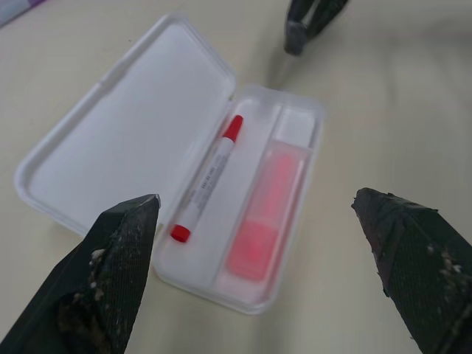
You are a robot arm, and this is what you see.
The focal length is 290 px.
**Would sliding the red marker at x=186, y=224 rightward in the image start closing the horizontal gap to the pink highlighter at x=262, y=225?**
yes

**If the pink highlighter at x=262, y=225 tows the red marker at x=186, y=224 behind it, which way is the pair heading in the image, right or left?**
right

